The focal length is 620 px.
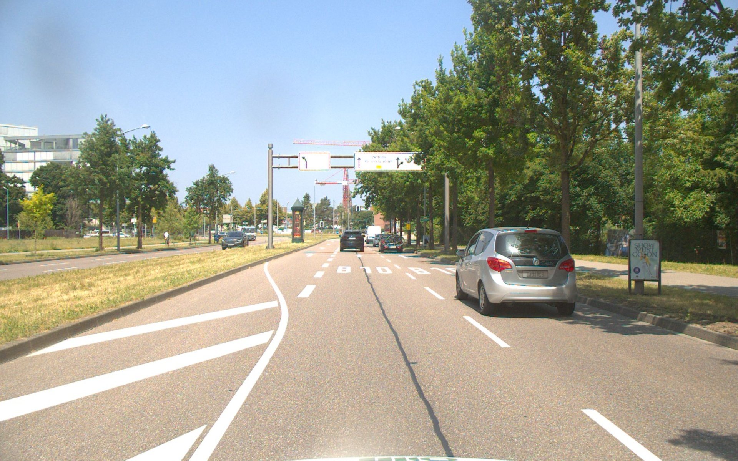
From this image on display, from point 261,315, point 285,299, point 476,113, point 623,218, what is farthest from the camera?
point 623,218

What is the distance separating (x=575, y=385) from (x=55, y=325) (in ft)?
22.8

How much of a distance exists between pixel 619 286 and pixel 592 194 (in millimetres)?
26076

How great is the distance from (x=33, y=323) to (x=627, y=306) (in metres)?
10.1

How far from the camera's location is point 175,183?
58.8 m

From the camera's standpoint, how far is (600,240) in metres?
42.2

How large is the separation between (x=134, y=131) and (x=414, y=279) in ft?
133

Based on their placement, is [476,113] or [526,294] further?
[476,113]

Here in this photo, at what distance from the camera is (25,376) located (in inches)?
254

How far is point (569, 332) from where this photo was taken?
9.50 metres

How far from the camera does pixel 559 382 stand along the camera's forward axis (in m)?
6.41

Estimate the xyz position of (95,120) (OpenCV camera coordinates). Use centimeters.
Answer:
(-2139, -775, 4758)

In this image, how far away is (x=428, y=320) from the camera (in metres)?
10.8

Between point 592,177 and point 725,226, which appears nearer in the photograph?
point 725,226

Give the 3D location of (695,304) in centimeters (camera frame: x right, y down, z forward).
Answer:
(603, 140, 1166)

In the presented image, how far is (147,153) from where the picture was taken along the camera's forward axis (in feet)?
189

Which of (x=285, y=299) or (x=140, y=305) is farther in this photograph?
(x=285, y=299)

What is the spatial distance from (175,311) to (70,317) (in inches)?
96.1

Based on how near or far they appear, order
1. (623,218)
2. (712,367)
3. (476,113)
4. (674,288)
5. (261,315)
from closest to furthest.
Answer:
(712,367)
(261,315)
(674,288)
(476,113)
(623,218)

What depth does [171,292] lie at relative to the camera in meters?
13.5

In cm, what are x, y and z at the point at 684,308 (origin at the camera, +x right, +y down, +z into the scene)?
(546, 138, 1095)

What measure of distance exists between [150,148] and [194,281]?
45.2 m

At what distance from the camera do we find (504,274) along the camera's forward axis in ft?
34.6
